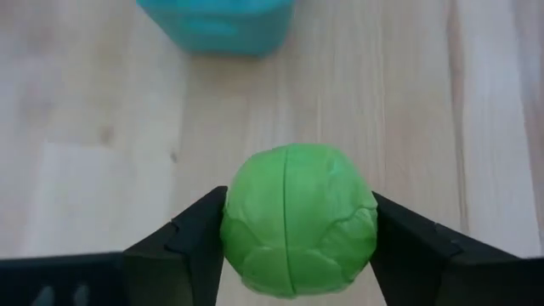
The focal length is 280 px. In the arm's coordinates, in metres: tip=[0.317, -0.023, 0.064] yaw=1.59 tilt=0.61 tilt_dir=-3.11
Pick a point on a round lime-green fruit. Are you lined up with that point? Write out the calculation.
Round lime-green fruit: at (297, 222)
Where the gripper would land if lowered straight down: (299, 203)
Gap right in the picture ≈ -0.004 m
Gap up in the picture ≈ -0.008 m
Picture right, in the arm's axes = (cos(yaw), sin(yaw)) = (cos(1.59), sin(1.59)) = (-0.019, 1.000)
Picture up, in the arm's axes = (-sin(yaw), cos(yaw)) = (-1.000, -0.019)
Move = gap right × picture right + gap up × picture up = -0.004 × (-0.019, 1.000) + (-0.008) × (-1.000, -0.019) = (0.008, -0.004) m
Target = tip + move = (0.317, -0.023) + (0.008, -0.004) = (0.325, -0.027) m
Length of the move = √(0.008² + (-0.004)²) = 0.009 m
Lined up (within 0.02 m)? 0.009 < 0.02, so yes
